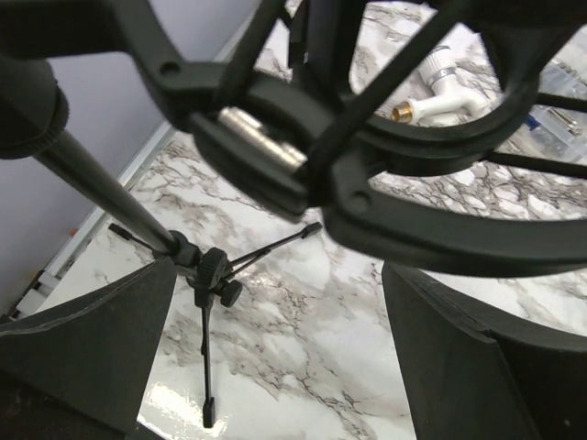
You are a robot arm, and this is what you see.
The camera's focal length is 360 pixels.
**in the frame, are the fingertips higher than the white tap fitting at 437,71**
No.

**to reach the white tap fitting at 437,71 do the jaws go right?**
yes

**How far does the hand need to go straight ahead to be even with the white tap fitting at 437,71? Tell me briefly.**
30.2 centimetres forward.

